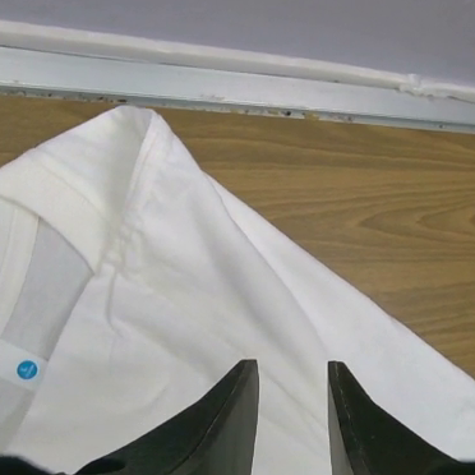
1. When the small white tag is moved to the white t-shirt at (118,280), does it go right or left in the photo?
right
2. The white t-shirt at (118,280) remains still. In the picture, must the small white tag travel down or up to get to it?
up
